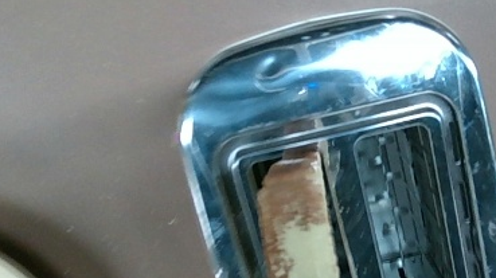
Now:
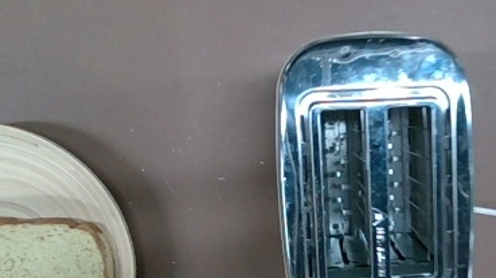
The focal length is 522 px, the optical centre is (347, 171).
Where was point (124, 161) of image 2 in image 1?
[44, 222]
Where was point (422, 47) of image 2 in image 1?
[394, 33]
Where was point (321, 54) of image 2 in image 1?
[233, 76]
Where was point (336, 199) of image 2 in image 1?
hidden
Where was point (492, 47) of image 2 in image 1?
out of view
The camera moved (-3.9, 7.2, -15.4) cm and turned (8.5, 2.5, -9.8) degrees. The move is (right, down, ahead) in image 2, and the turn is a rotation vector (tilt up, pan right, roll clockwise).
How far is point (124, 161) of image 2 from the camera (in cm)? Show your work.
In image 1: (44, 222)
Lens distortion: small
Without the rotation = (44, 222) rotated by (-8.5, -2.5, 9.8) degrees = (-5, 247)
Parallax in x = -5 - 124 = -129 px
Pixels from centre = -5 - 347 = -352 px
Depth = (focal length · move right - pixels from centre · move ahead) / parallax = (522 · (-3.9) - (-352) · (-15.4)) / (-129) = (-2035.8 - 5420.8) / (-129) = -7456.6 / (-129) = 57.8 cm
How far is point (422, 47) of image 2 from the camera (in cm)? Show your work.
In image 1: (394, 33)
Lens distortion: small
Without the rotation = (394, 33) rotated by (-8.5, -2.5, 9.8) degrees = (386, 121)
Parallax in y = 121 - 47 = 74 px
Pixels from centre = 121 - 171 = -50 px
Depth = (focal length · move down - pixels from centre · move ahead) / parallax = (522 · 7.2 - (-50) · (-15.4)) / 74 = (3758.4 - 770) / 74 = 2988.4 / 74 = 40.4 cm
